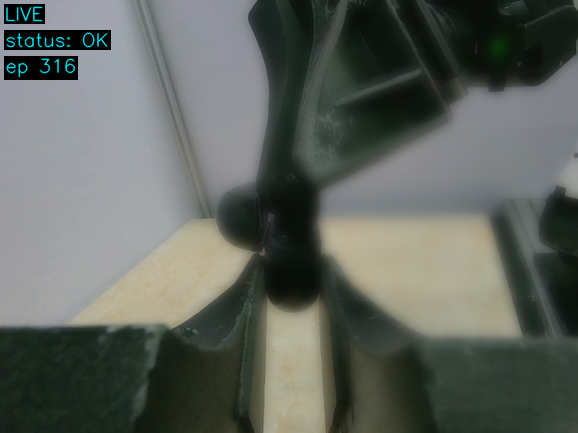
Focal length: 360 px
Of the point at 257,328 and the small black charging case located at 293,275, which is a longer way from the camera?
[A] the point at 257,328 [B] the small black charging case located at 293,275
[B] the small black charging case located at 293,275
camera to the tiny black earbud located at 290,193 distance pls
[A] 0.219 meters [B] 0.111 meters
[B] 0.111 meters
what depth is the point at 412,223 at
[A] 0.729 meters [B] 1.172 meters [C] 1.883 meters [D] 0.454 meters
[A] 0.729 meters
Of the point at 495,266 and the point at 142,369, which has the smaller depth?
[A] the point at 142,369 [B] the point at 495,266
[A] the point at 142,369
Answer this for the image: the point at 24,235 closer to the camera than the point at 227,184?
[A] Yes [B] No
[A] Yes
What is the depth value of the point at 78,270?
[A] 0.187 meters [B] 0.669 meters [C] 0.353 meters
[B] 0.669 meters
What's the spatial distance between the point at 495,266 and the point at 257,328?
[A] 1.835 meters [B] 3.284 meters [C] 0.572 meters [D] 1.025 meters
[C] 0.572 meters
